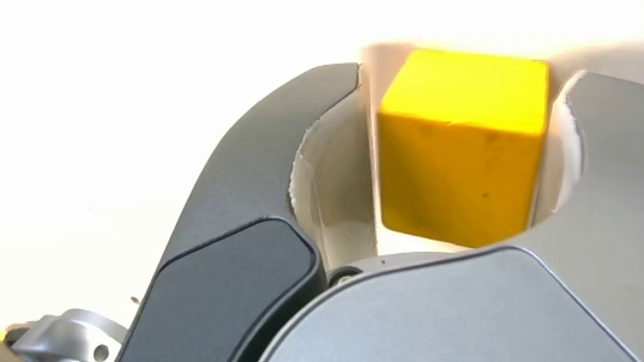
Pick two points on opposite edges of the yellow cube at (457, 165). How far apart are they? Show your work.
Real size ≈ 5.4 cm
Opposite edges: (450, 242), (469, 53)
Apparent size = √((469 - 450)² + (242 - 53)²) = 190 px
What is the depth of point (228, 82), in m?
0.183
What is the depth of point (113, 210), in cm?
26.0
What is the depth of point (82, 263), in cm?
30.6
